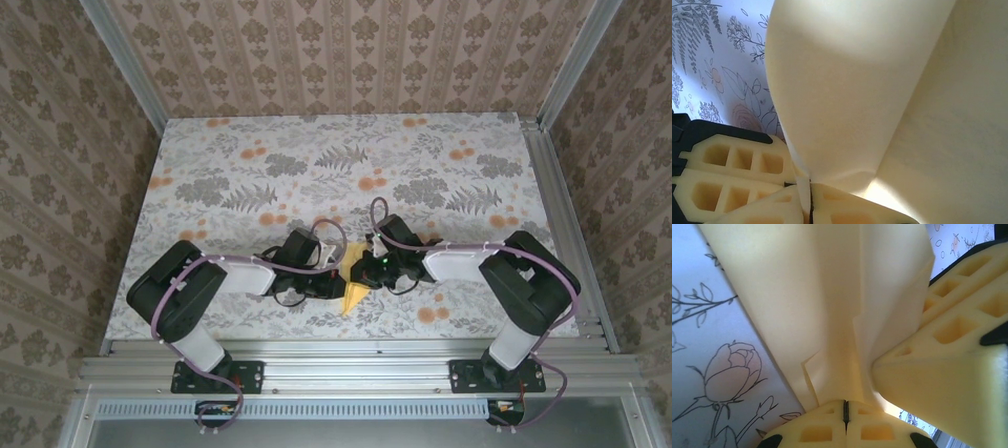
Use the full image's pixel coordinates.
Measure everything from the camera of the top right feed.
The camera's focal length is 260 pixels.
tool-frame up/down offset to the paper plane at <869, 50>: Up: 5.4 centimeters
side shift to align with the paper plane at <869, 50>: Right: 1.6 centimeters
